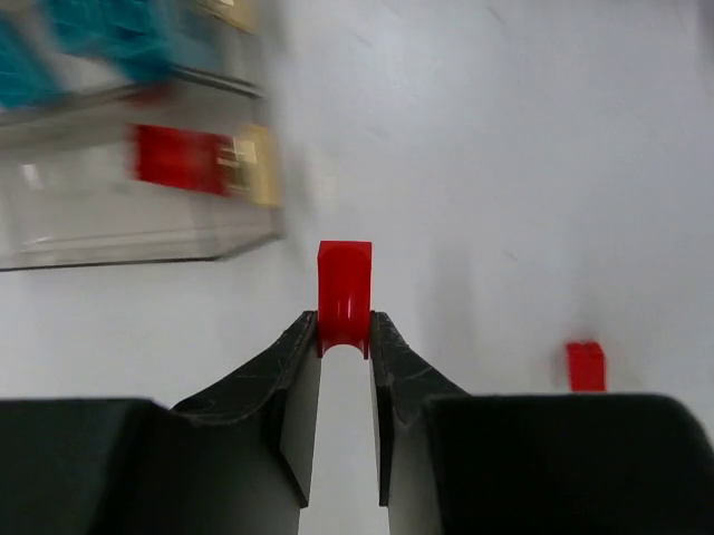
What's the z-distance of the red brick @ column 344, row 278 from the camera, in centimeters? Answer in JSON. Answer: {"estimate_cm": 13.2}
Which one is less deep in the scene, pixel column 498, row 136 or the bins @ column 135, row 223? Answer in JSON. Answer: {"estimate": "pixel column 498, row 136"}
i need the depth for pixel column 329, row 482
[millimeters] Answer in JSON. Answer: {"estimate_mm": 288}
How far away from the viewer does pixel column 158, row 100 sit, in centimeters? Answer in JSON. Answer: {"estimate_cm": 24.7}
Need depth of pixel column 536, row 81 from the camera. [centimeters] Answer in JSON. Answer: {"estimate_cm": 19.4}
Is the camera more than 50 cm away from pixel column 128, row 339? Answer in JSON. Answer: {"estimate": false}
